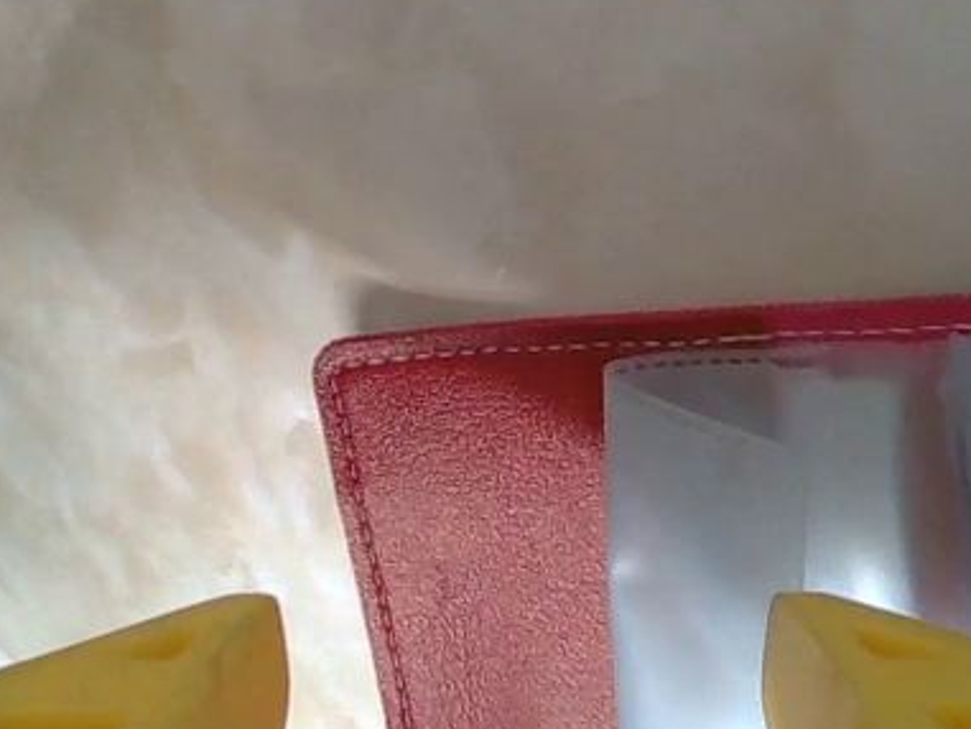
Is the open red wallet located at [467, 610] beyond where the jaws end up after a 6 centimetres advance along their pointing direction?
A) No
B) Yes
A) No

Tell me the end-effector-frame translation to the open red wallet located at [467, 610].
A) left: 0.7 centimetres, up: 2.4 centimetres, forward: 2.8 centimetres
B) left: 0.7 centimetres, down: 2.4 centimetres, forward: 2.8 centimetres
B) left: 0.7 centimetres, down: 2.4 centimetres, forward: 2.8 centimetres

